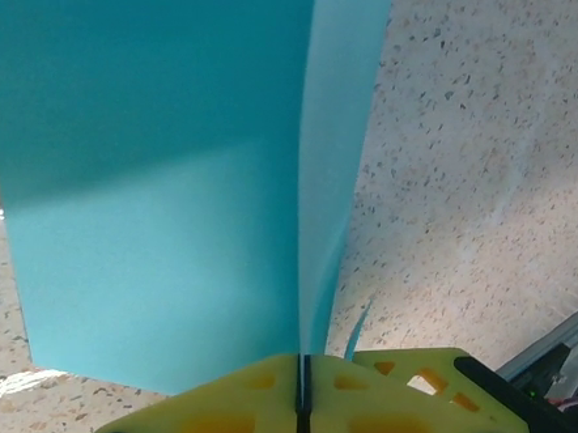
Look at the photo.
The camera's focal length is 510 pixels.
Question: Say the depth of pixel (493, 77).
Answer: 184 mm

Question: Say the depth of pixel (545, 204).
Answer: 283 mm

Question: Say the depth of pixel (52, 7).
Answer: 81 mm

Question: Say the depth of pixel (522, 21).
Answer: 177 mm

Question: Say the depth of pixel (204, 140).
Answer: 106 mm

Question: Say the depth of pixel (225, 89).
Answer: 103 mm

